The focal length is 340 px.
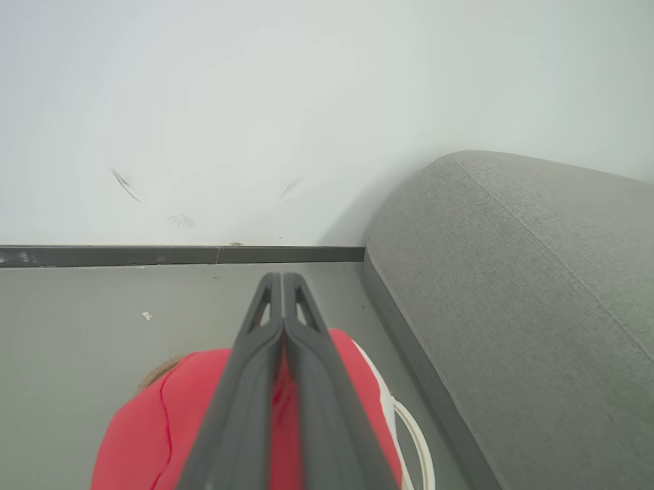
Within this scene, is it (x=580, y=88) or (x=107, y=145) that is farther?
(x=580, y=88)

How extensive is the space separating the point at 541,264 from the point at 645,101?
564 millimetres

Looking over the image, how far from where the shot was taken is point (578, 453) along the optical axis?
0.346m

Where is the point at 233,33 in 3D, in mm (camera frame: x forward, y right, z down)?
(362, -106, -243)

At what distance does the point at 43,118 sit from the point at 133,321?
30.7 cm

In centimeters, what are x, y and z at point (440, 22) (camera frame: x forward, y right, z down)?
(43.5, 14.6, -28.7)

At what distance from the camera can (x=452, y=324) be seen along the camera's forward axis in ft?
1.544

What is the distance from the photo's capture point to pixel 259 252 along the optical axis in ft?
2.135

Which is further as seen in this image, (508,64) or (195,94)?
(508,64)

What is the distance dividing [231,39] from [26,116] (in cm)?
25.7

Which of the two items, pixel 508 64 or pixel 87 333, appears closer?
pixel 87 333

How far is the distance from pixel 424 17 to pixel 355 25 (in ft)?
0.302

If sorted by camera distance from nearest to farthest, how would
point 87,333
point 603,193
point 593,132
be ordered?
1. point 87,333
2. point 603,193
3. point 593,132

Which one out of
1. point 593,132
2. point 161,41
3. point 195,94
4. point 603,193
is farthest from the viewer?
point 593,132

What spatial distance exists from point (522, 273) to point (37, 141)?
60.2cm

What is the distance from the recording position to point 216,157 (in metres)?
0.470

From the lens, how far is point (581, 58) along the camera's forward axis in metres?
0.551

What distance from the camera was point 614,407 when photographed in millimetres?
329

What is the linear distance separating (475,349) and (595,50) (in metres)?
0.513

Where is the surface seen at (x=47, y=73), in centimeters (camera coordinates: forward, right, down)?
(32.1, -30.5, -18.9)

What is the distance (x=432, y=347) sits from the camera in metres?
0.502

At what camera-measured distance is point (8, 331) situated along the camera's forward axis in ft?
1.347

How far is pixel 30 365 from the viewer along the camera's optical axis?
1.295 feet
